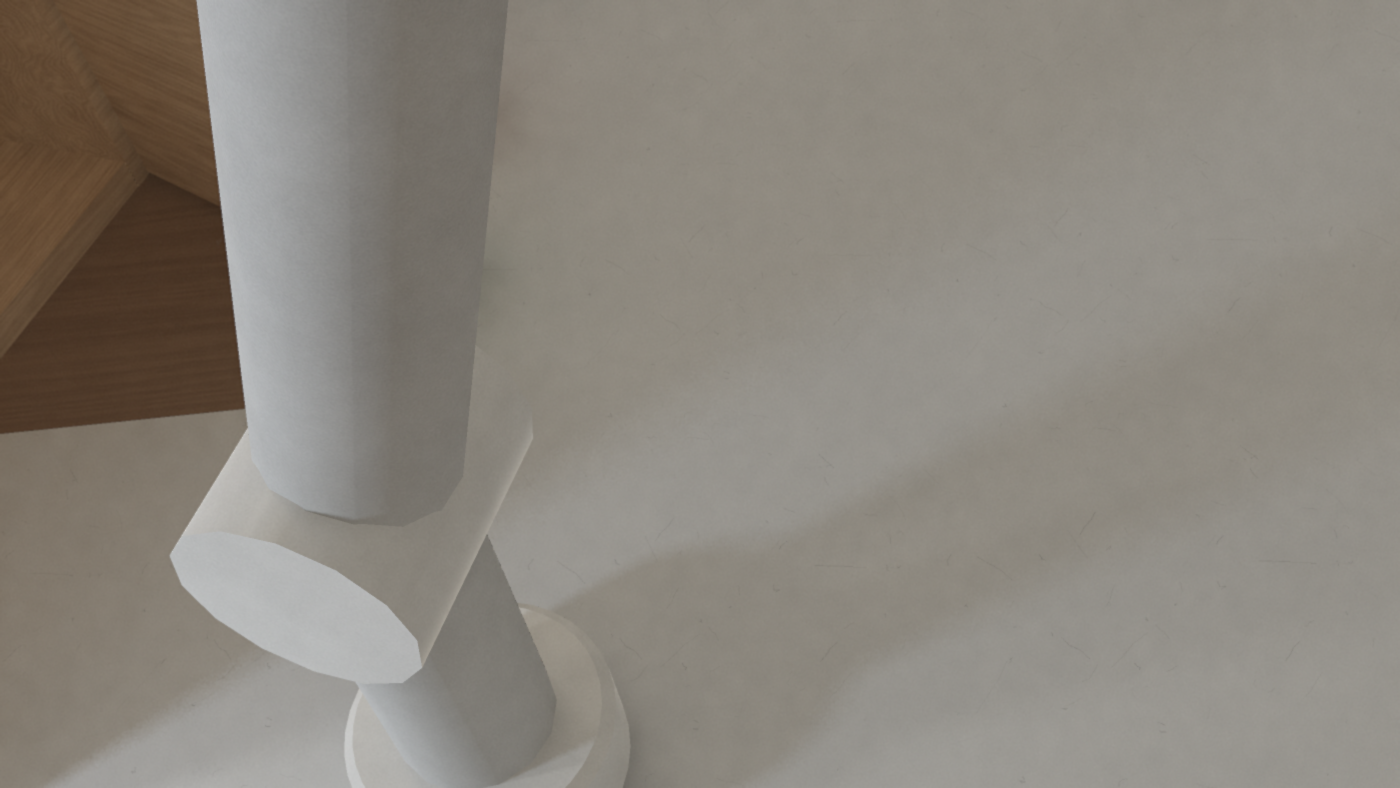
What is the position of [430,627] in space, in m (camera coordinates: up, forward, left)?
(-0.059, 0.412, 0.069)

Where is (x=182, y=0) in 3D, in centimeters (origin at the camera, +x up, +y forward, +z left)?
(15.3, 63.0, 20.1)

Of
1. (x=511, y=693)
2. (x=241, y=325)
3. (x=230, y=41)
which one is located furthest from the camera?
(x=511, y=693)

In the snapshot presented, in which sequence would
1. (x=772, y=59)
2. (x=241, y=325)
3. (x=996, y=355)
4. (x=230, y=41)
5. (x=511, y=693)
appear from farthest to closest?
1. (x=772, y=59)
2. (x=996, y=355)
3. (x=511, y=693)
4. (x=241, y=325)
5. (x=230, y=41)

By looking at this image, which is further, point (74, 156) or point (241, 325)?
point (74, 156)

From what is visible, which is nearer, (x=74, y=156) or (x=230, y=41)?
(x=230, y=41)

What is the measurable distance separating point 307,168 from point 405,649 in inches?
6.41

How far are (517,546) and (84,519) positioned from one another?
7.24 inches

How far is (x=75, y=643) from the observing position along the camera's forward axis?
0.617 meters

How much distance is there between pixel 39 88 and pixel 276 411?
462 mm

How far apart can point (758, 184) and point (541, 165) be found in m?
0.104

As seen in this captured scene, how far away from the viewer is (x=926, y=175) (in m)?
0.711

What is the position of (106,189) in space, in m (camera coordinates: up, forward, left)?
(0.096, 0.762, 0.279)

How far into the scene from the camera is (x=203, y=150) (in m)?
0.723

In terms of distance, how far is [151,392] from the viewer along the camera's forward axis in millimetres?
694

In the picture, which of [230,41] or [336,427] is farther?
[336,427]

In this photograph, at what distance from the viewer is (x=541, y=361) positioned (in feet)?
2.211

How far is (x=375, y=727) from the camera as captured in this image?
53.5 centimetres

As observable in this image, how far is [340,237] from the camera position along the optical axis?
30.1cm

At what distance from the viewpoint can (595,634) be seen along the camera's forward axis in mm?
587

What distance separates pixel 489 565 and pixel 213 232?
0.358 meters

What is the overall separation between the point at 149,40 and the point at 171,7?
4.0 cm

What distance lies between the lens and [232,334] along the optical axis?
0.709 meters
